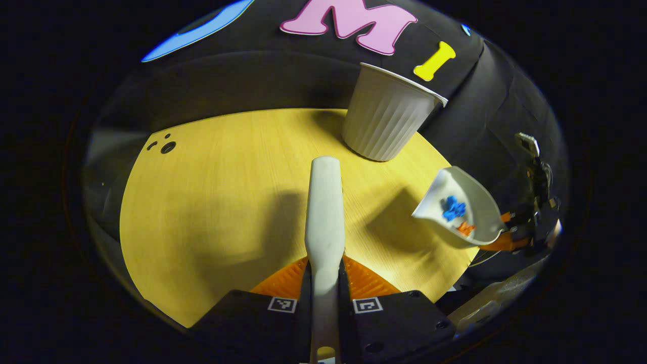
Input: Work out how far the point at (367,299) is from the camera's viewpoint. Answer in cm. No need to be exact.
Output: 7 centimetres
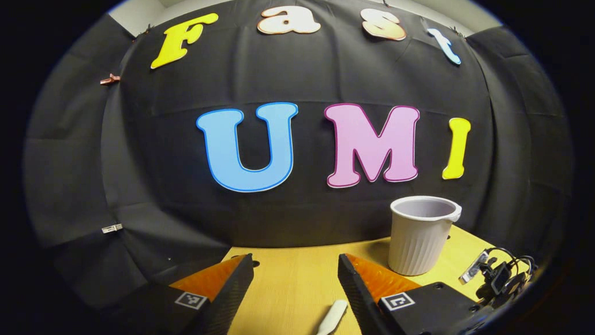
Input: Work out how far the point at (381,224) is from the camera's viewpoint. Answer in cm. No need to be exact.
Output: 66 centimetres
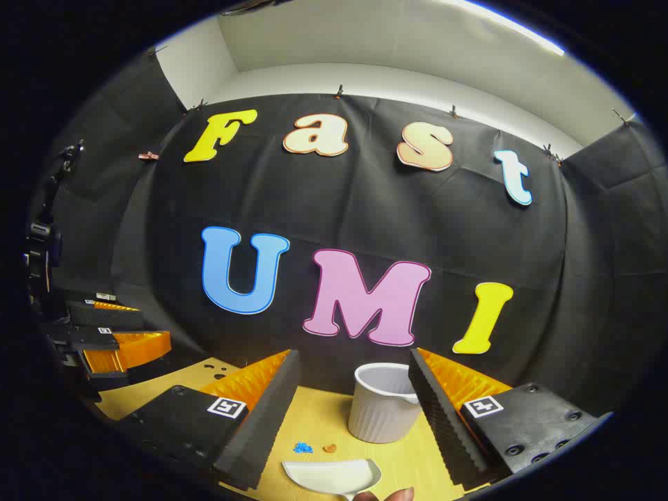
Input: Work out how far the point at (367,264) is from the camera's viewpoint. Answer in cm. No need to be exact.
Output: 57 centimetres
